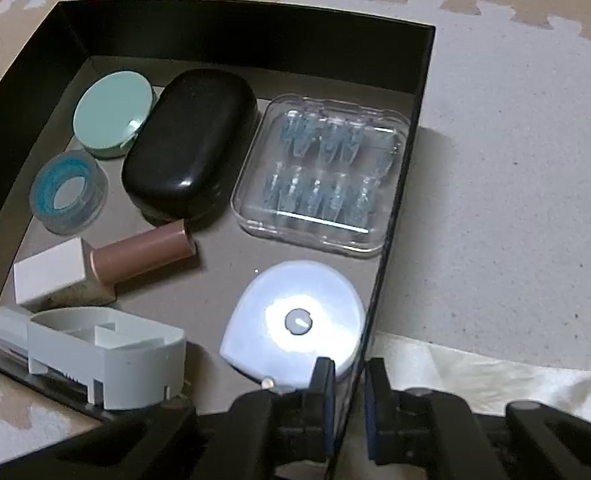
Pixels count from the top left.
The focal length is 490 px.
Prompt: How far does the pale grey plastic holder at (97, 355) sit from the black open-top cardboard box at (237, 16)?
(A) 10 cm
(B) 16 cm
(C) 6 cm
Response: B

Prompt: Determine whether the pale grey plastic holder at (97, 355) or point (60, 168) is closer to the camera.
(A) point (60, 168)
(B) the pale grey plastic holder at (97, 355)
Response: B

Prompt: depth of the white teardrop-shaped tape measure at (297, 322)
(A) 19 cm
(B) 32 cm
(C) 53 cm
(D) 89 cm
Response: A

Prompt: How far away from the viewer does the mint green round compact at (114, 113) sit?
(A) 15 cm
(B) 25 cm
Response: B

Prompt: What's the distance from my viewpoint to the black open-top cardboard box at (237, 16)?
(A) 10 cm
(B) 21 cm
Response: B

